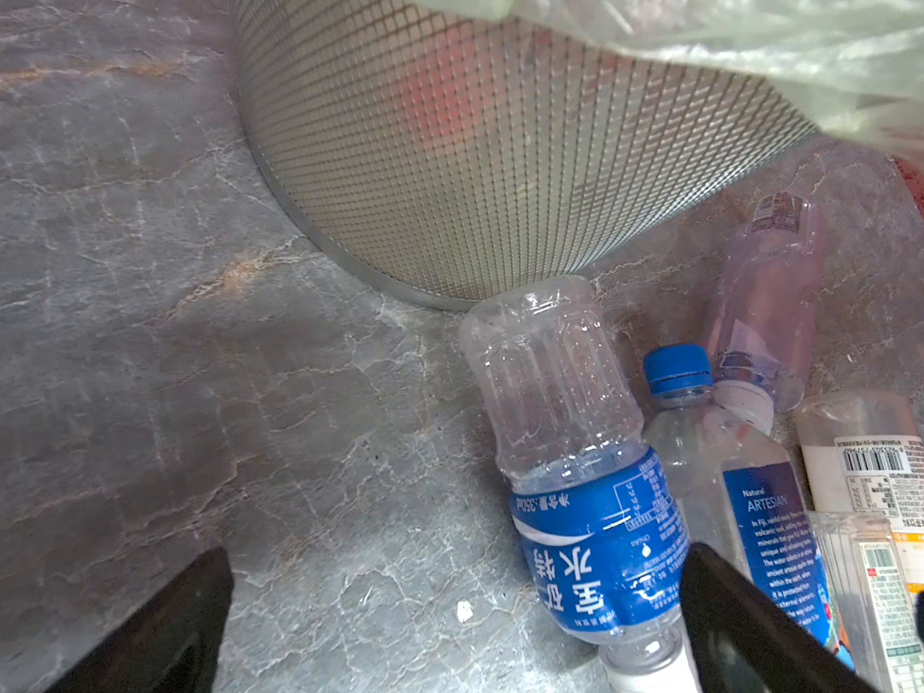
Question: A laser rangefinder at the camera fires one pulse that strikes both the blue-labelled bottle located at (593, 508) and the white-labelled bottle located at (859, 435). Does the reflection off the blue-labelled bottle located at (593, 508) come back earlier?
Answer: yes

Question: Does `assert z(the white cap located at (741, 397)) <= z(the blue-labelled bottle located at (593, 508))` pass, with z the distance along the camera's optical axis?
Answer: no

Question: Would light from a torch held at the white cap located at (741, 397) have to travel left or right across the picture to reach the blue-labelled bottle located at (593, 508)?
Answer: left

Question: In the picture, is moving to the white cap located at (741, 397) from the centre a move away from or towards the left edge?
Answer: away from

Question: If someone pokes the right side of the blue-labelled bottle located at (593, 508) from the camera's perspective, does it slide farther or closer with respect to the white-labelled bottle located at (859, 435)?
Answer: farther

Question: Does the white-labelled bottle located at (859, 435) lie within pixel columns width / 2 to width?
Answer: yes

